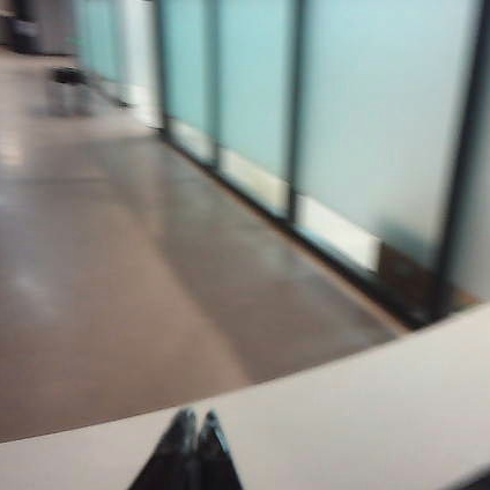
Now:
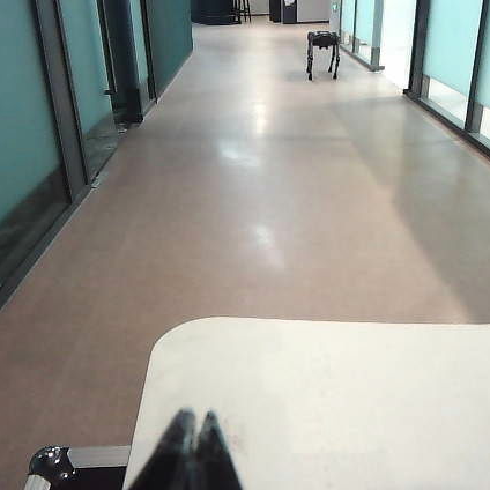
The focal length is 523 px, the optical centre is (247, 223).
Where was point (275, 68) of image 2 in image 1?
[19, 104]
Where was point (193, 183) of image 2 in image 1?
out of view
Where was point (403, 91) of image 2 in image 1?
[153, 130]
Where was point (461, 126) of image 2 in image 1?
[208, 164]
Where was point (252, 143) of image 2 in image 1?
[0, 189]
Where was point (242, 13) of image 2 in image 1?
out of view
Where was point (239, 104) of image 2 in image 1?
out of view
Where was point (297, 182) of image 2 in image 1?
[54, 229]
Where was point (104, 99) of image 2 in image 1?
out of view
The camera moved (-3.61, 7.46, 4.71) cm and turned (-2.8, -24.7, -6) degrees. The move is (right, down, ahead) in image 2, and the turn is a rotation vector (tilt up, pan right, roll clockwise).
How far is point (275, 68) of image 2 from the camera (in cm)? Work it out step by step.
Same point in image 1: (19, 104)
Lens distortion: small
Without the rotation = (19, 104) rotated by (2.8, 24.7, 6) degrees = (270, 77)
Shift in y = 77 − 68 = 9 px, too small to triangulate
Estimated depth ≈ 525.6 cm
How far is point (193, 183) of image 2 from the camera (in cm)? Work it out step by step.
Same point in image 1: out of view, so can't triangulate
Estimated depth ≈ 289.6 cm
